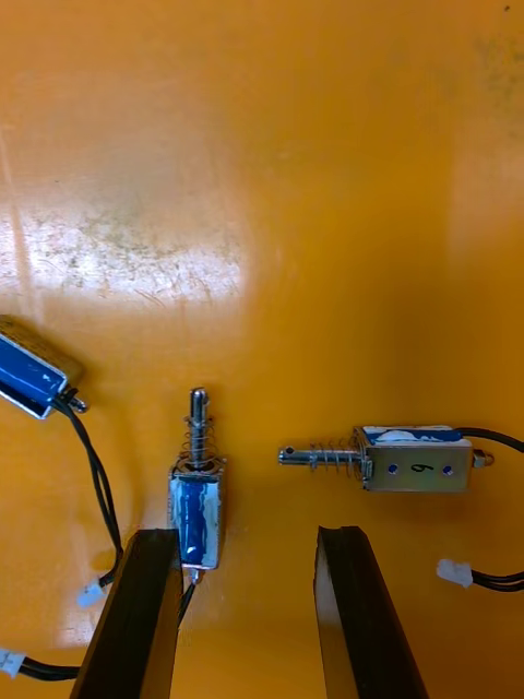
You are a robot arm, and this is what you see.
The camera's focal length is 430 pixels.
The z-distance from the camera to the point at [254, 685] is 15 centimetres.
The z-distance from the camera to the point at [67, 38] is 12 centimetres.
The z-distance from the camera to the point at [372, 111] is 12 centimetres.
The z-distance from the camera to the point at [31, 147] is 12 centimetres.
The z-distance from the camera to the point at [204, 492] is 12 centimetres.
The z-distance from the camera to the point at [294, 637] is 14 centimetres.
